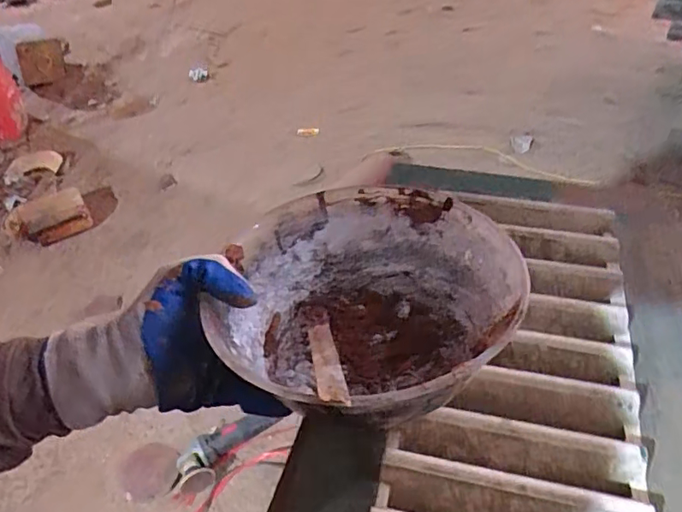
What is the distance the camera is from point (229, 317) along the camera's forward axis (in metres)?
0.383

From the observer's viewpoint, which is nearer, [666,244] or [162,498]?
[162,498]

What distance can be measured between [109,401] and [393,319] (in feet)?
0.686

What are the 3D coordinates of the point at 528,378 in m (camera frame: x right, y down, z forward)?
(0.142, 0.093, 0.408)

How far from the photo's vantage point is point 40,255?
1985mm

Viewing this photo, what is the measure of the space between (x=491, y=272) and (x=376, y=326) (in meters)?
0.096

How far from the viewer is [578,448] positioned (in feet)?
1.225

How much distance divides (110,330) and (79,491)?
1.233 metres

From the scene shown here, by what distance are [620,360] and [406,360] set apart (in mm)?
171

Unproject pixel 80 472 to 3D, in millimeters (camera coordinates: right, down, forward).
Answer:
(-645, 536, 1341)

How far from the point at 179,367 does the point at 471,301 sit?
0.219 metres

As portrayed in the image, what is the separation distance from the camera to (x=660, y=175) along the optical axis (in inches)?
93.46

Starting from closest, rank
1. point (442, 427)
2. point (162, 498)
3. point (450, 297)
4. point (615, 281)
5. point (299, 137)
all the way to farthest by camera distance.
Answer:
1. point (442, 427)
2. point (450, 297)
3. point (615, 281)
4. point (162, 498)
5. point (299, 137)

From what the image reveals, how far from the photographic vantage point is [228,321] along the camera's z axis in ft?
1.237

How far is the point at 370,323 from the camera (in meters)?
0.420

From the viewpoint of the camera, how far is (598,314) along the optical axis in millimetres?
452

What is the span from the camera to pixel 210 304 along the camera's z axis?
359 mm

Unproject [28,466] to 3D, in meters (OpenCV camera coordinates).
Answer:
(-0.770, 0.518, 1.332)

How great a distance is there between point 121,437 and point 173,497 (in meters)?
0.199

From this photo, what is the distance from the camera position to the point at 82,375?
0.343 meters

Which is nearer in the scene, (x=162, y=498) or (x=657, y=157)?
(x=162, y=498)

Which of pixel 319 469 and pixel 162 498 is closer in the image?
pixel 319 469

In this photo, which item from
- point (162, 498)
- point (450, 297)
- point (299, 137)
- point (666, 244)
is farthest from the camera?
point (299, 137)
